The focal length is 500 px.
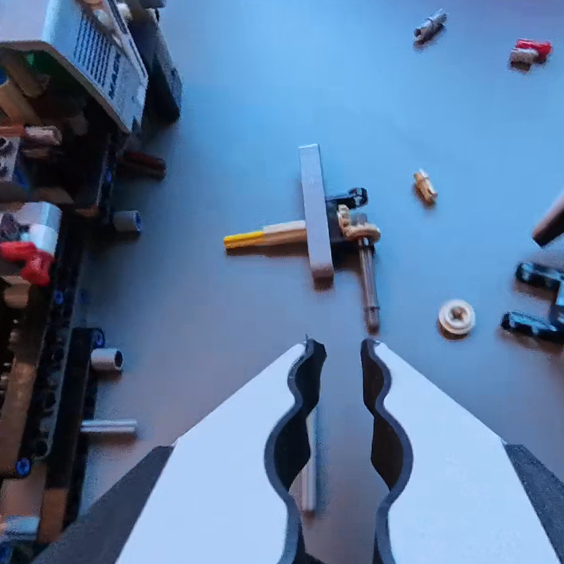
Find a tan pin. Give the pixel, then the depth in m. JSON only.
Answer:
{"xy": [424, 185], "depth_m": 0.199}

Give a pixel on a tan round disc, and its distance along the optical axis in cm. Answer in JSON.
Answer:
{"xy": [456, 317], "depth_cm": 17.3}

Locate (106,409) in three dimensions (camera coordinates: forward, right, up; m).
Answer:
(0.174, -0.059, -0.045)

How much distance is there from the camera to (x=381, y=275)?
18.7cm

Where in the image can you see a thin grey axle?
(310, 457)

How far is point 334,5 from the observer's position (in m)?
0.262

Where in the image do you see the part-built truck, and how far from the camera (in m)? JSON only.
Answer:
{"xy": [8, 129], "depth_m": 0.174}

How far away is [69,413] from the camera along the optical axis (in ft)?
0.547

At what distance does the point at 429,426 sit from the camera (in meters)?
0.094

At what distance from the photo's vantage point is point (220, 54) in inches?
10.03

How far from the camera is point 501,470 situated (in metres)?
0.080

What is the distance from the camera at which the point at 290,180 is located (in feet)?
0.705

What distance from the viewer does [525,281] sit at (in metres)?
0.176
